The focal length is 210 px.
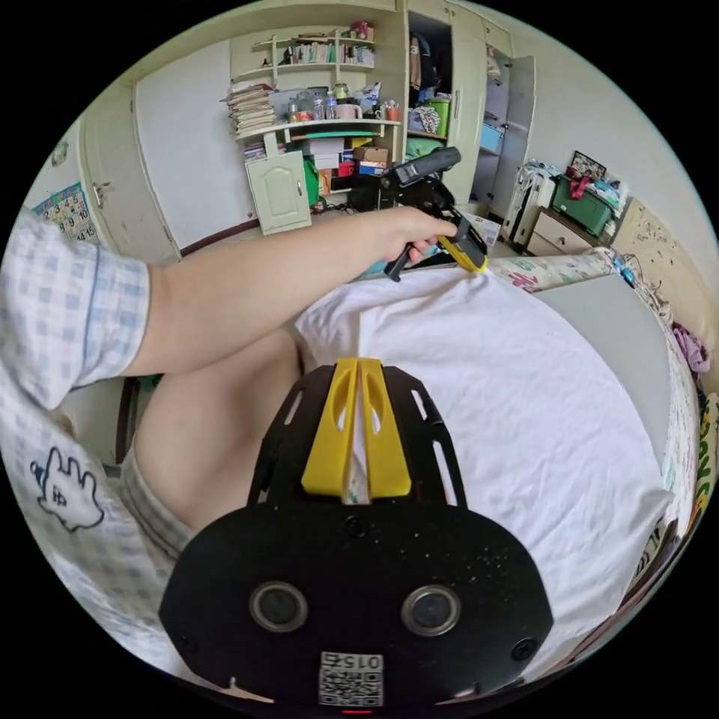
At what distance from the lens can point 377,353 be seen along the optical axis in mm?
296

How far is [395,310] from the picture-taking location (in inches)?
13.63

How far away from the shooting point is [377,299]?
36.6 cm
